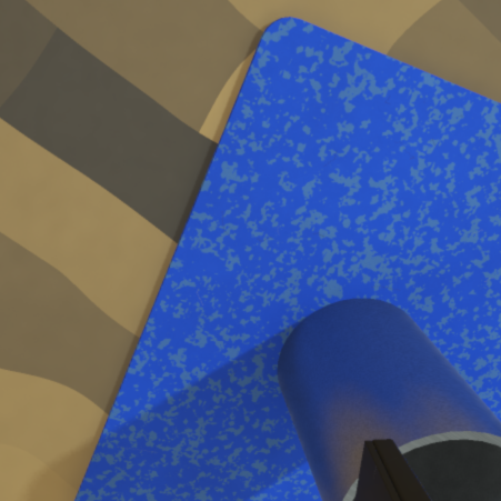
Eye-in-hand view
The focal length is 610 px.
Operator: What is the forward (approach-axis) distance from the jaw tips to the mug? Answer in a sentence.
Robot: The forward distance from the fingertips along the gripper's pointing direction to the mug is 2.0 inches.
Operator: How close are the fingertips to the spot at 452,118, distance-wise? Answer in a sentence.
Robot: The gap between the jaw tips and the spot at 452,118 is about 6.8 inches.
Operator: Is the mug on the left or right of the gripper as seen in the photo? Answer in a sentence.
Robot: To center on the mug, the arm must translate right.
